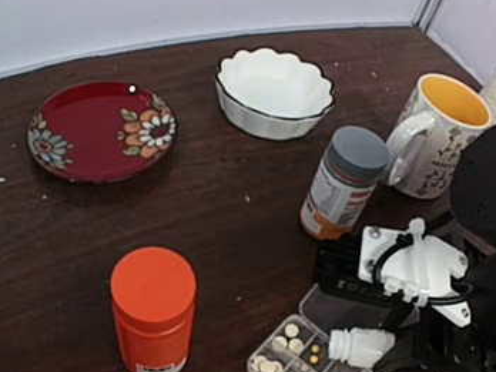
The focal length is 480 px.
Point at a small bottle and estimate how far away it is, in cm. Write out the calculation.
Location: (357, 154)
Opposite edges: (317, 171), (369, 197)
Size in the image = √((369 − 317)² + (197 − 171)²) = 58 px
True size ≈ 5.1 cm
Distance from the camera = focal length × true size / size in the image = 480 × 5.1 / 58 = 42.2 cm
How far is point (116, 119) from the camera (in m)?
0.480
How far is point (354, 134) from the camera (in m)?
0.403
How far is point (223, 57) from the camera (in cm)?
60.9
